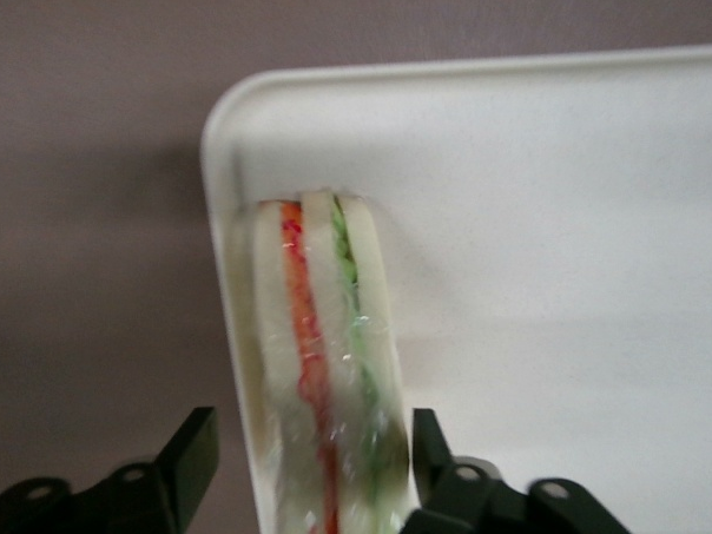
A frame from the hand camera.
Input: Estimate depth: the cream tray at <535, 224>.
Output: About 8.0 inches.
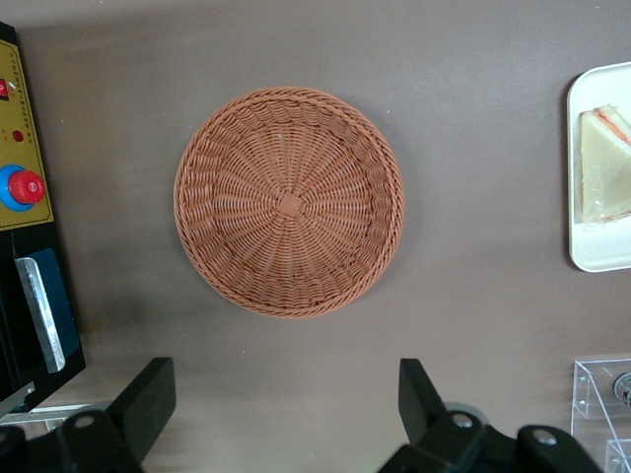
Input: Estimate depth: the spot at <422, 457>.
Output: About 3.3 inches.
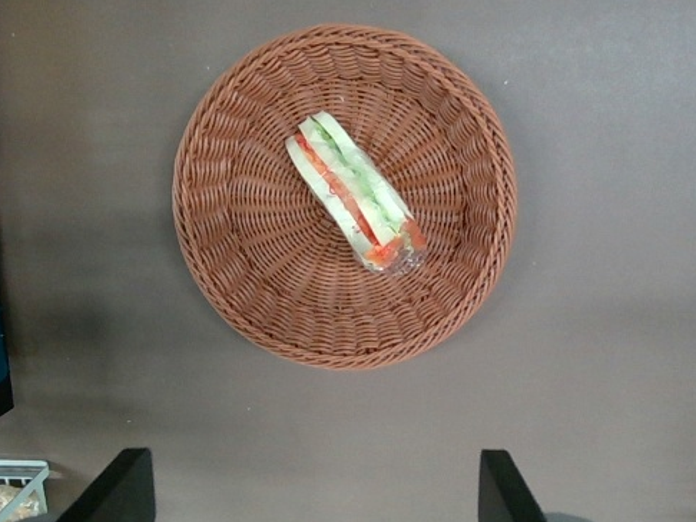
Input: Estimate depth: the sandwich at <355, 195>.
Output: About 16.7 inches.
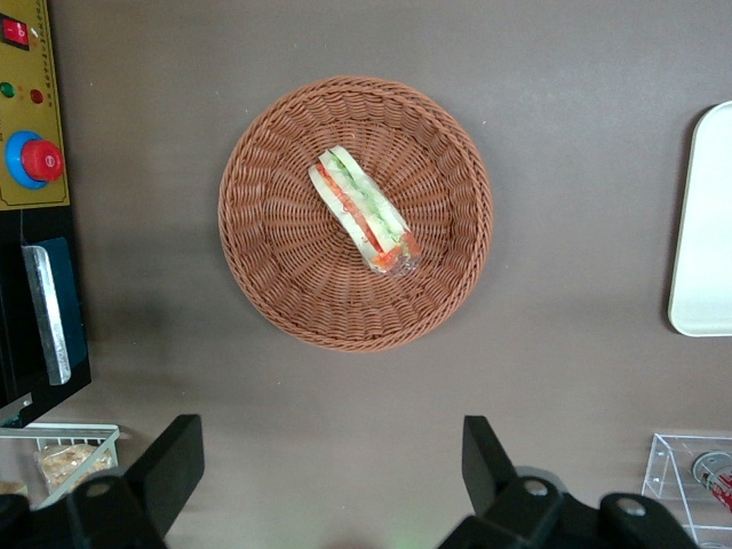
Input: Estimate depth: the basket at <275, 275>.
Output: About 20.7 inches.
